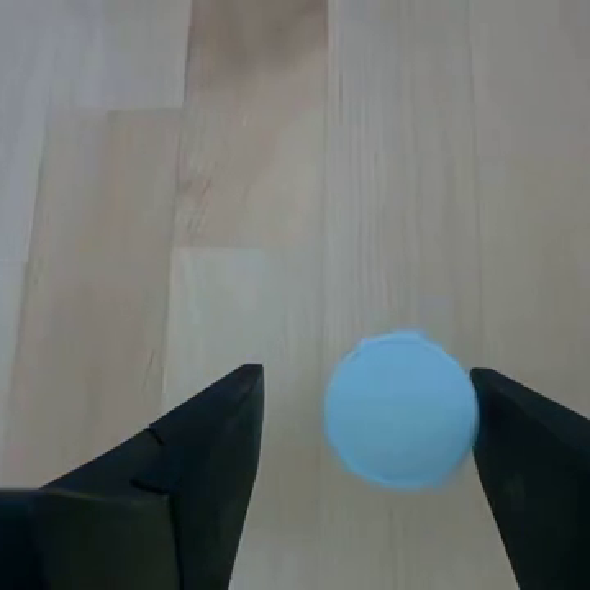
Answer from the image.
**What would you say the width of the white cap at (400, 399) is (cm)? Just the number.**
2.7

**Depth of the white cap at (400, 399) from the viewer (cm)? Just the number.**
9.4

